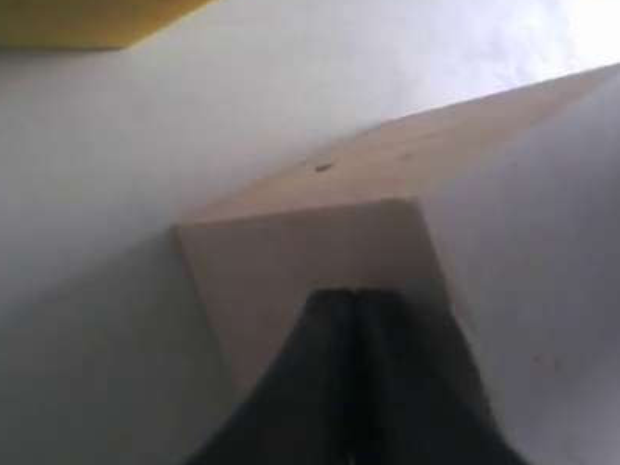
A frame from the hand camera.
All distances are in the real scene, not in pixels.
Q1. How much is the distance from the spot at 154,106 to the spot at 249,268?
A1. roughly 4.7 cm

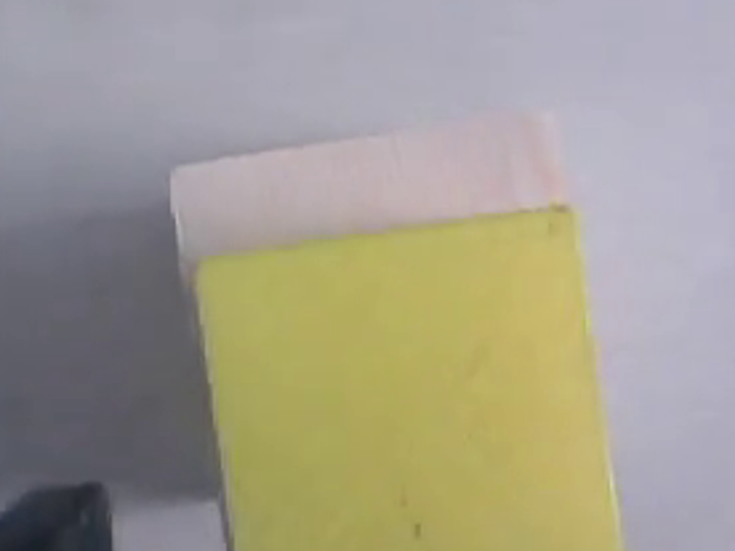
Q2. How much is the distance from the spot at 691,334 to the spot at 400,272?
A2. roughly 16.6 cm

